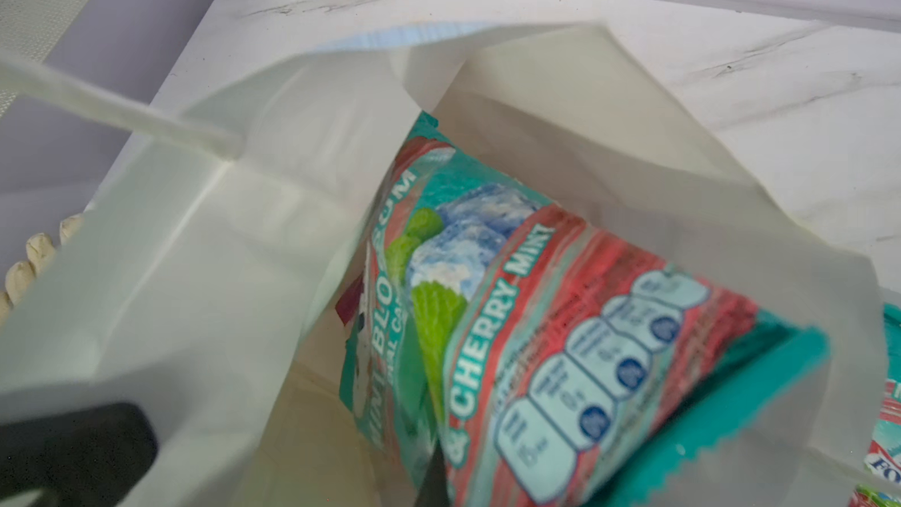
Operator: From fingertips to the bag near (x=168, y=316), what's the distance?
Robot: roughly 7.2 centimetres
